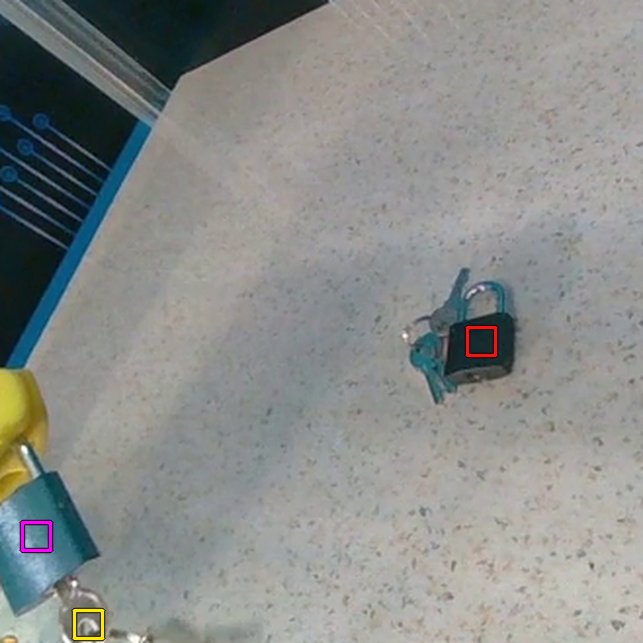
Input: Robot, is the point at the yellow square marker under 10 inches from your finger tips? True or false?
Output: True.
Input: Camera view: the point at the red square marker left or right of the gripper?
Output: Right.
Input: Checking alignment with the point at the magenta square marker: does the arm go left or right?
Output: Left.
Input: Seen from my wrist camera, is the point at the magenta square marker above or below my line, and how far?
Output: 3.0 inches down.
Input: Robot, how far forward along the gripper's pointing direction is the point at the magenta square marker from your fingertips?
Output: 2.5 inches.
